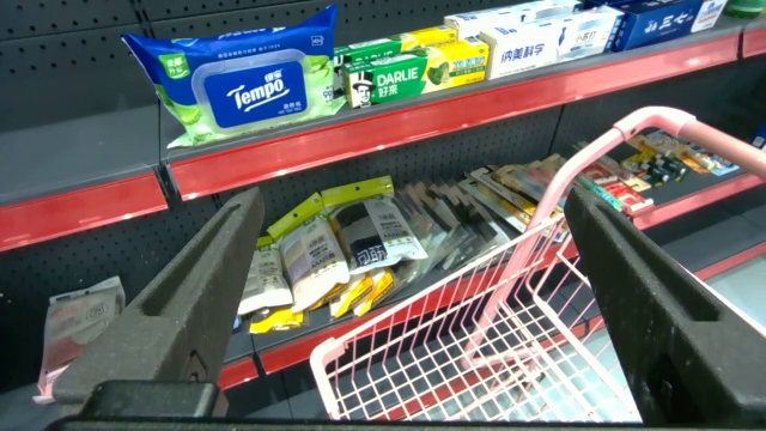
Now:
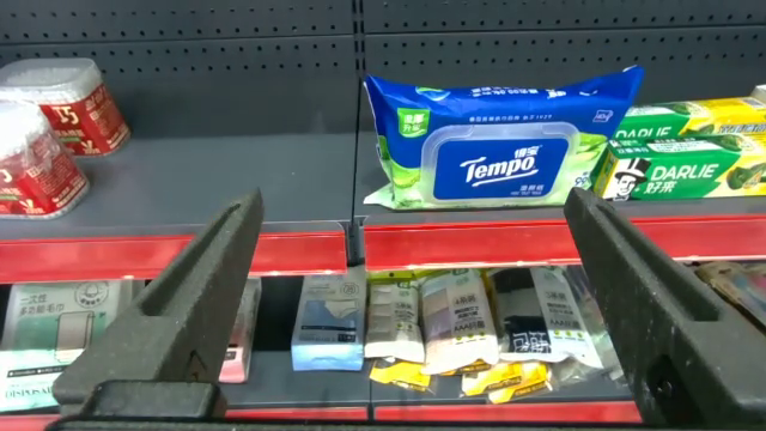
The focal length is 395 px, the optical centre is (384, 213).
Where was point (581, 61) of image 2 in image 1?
[345, 22]
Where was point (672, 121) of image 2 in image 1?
[391, 46]
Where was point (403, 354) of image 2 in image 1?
[274, 302]
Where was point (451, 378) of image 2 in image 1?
[322, 309]
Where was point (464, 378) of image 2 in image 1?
[331, 305]
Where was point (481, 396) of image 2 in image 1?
[348, 314]
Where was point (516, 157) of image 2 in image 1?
[267, 81]
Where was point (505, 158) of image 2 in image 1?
[260, 83]
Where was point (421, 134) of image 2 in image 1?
[186, 75]
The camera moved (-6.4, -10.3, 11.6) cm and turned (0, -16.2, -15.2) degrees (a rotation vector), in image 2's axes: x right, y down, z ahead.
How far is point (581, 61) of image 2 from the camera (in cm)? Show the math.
In image 1: (345, 22)
Lens distortion: small
With the camera's turn undone = (345, 22) rotated by (0, 16.2, 15.2) degrees = (510, 28)
Shift in x = 510 - 581 = -71 px
Pixels from centre = 510 - 384 = 126 px
Depth = (focal length * move right - pixels from centre * move ahead) / shift = (395 * (-6.4) - 126 * 11.6) / (-71) = (-2528 - 1461.6) / (-71) = -3989.6 / (-71) = 56.2 cm
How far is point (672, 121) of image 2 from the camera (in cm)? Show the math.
In image 1: (391, 46)
Lens distortion: small
With the camera's turn undone = (391, 46) rotated by (0, 16.2, 15.2) degrees = (553, 59)
Shift in x = 553 - 672 = -119 px
Pixels from centre = 553 - 384 = 169 px
Depth = (focal length * move right - pixels from centre * move ahead) / shift = (395 * (-6.4) - 169 * 11.6) / (-119) = (-2528 - 1960.4) / (-119) = -4488.4 / (-119) = 37.7 cm
